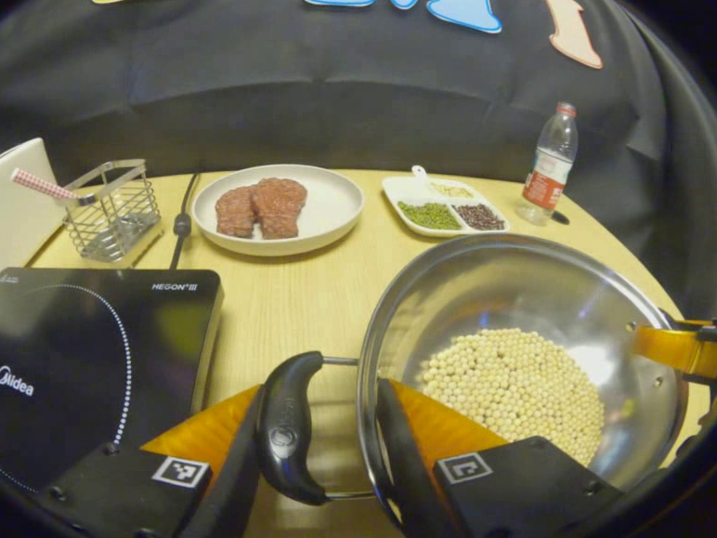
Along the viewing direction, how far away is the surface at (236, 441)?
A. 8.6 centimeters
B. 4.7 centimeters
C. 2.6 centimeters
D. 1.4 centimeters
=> A
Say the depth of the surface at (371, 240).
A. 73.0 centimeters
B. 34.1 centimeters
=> B
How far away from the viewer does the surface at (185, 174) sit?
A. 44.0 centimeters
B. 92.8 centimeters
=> A
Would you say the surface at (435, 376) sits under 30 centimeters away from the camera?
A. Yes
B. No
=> A
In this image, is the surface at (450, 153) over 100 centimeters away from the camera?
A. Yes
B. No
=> B
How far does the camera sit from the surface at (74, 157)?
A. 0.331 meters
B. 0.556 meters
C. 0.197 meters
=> A
